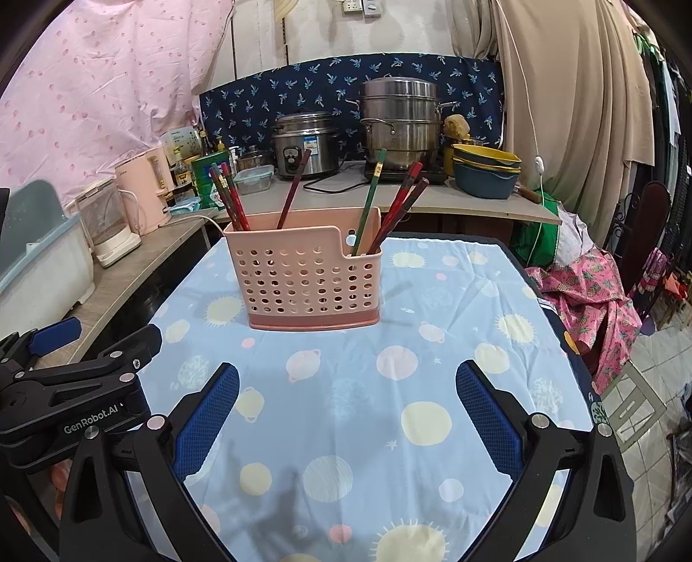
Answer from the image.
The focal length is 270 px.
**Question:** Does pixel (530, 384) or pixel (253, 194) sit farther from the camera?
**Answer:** Pixel (253, 194)

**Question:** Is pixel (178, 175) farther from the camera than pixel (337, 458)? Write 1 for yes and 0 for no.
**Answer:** 1

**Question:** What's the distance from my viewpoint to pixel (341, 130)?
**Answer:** 106.6 cm

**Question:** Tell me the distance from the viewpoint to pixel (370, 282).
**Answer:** 33.0 cm

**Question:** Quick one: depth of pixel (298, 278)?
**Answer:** 31.4 cm

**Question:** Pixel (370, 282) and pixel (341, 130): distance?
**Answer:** 103.1 cm

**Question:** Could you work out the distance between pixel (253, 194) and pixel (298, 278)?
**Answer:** 69.6 cm

